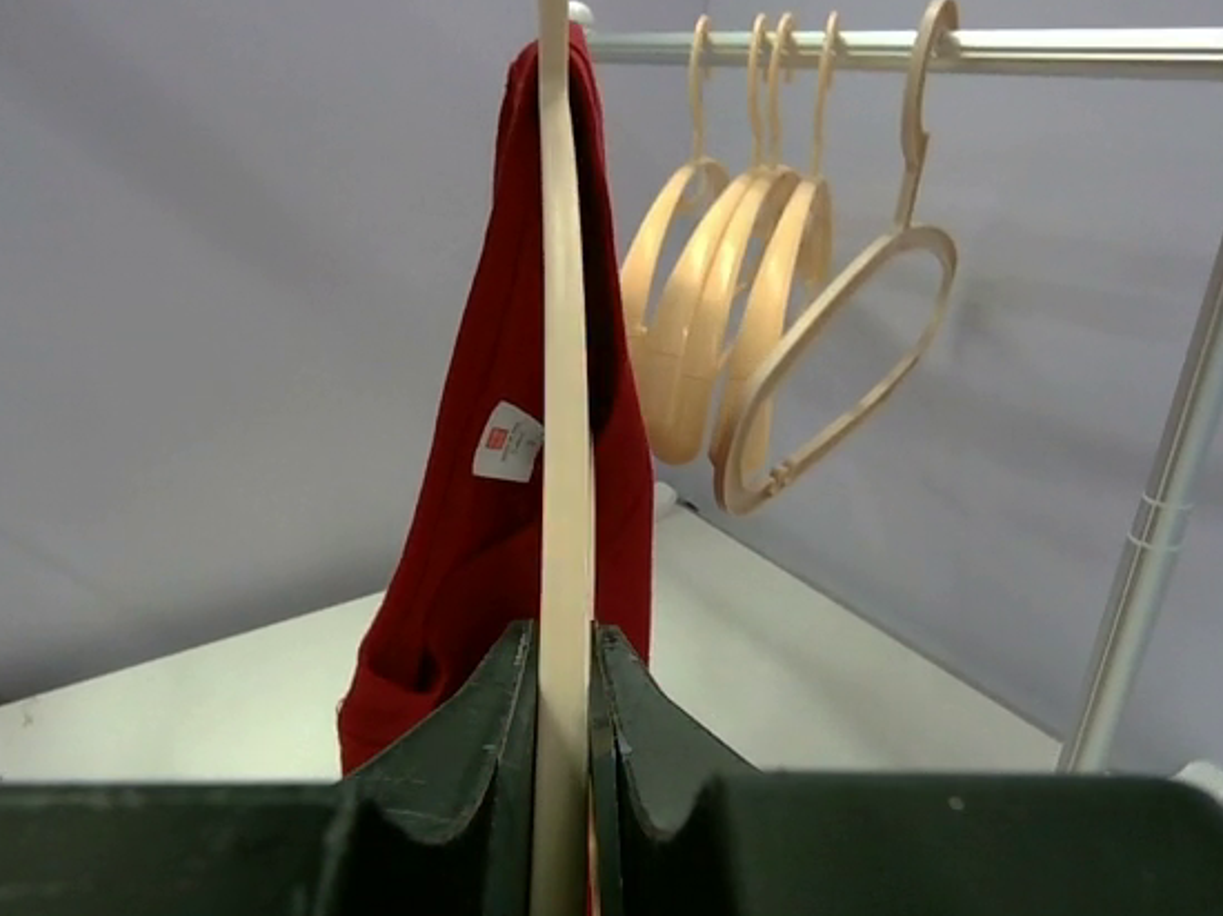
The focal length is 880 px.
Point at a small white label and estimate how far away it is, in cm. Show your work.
Location: (512, 434)
Edge pixels: (497, 478), (521, 411)
Size in the image = √((521 - 497)² + (478 - 411)²) = 71 px
True size ≈ 1.7 cm
Distance = focal length × true size / size in the image = 880 × 1.7 / 71 = 21.1 cm
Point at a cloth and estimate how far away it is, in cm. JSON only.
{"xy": [468, 572], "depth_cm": 22.2}
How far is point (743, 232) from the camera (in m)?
0.500
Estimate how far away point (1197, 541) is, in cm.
59.1
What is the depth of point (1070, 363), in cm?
63.4
